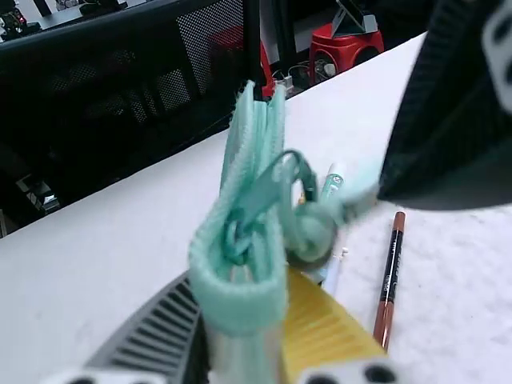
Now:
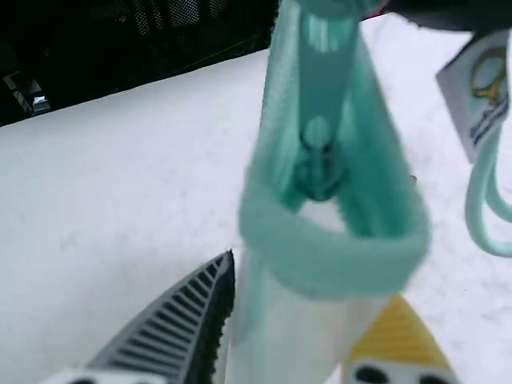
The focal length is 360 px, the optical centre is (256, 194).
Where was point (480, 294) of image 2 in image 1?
[493, 312]
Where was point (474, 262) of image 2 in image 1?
[481, 280]
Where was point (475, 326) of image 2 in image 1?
[494, 346]
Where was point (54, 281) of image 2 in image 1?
[72, 363]
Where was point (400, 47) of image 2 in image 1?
[373, 85]
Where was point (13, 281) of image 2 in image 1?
[33, 369]
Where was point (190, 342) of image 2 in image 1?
on the gripper
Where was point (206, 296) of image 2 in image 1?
on the gripper
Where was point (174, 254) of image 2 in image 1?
hidden
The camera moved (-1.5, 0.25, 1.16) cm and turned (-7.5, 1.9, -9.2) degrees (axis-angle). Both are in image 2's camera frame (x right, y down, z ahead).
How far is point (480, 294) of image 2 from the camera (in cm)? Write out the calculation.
In image 1: (493, 312)
Lens distortion: small
Without the rotation = (493, 312) rotated by (7.5, -1.9, 9.2) degrees = (451, 293)
Disparity in x = 451 - 480 = -29 px
Pixels from centre = 451 - 256 = 195 px
Depth = (focal length × move right - pixels from centre × move ahead) / disparity = (360 × (-1.5) - 195 × 1.16) / (-29) = (-540 - 226.2) / (-29) = -766.2 / (-29) = 26.4 cm
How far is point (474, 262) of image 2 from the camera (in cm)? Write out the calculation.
In image 1: (481, 280)
Lens distortion: small
Without the rotation = (481, 280) rotated by (7.5, -1.9, 9.2) degrees = (447, 262)
Disparity in x = 447 - 474 = -27 px
Pixels from centre = 447 - 256 = 191 px
Depth = (focal length × move right - pixels from centre × move ahead) / disparity = (360 × (-1.5) - 191 × 1.16) / (-27) = (-540 - 221.56) / (-27) = -761.56 / (-27) = 28.2 cm
